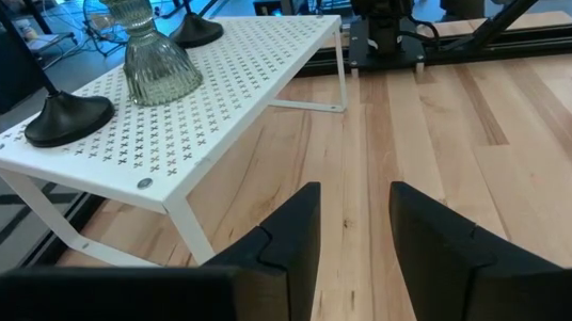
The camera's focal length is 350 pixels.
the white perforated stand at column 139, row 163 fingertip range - 193 millimetres.
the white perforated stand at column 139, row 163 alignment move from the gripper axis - 142 millimetres to the left, then 43 millimetres down.
